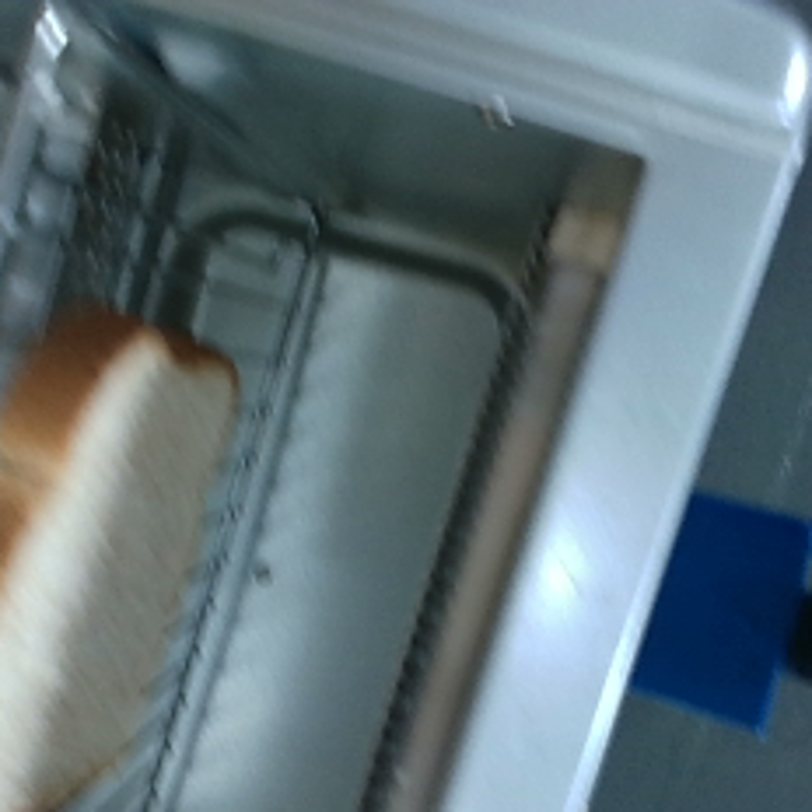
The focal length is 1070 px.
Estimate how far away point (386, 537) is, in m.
0.398
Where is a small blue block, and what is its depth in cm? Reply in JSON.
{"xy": [712, 656], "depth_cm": 24.2}
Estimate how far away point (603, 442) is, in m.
0.168
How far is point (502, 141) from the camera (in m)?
0.186
